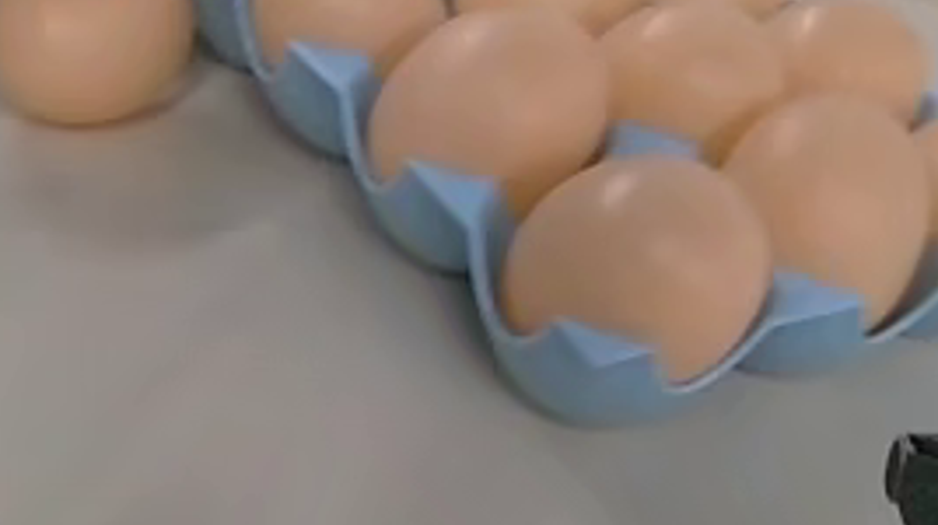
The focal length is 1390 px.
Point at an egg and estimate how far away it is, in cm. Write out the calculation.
Location: (642, 250)
Edge pixels: (527, 223), (765, 295)
Apparent size = sqrt((765 - 527)^2 + (295 - 223)^2) = 249 px
Physical size ≈ 4.0 cm
Distance = focal length * physical size / apparent size = 1390 * 4.0 / 249 = 22.3 cm
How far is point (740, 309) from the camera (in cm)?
22.5
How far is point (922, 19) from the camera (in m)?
0.449
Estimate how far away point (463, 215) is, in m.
0.237
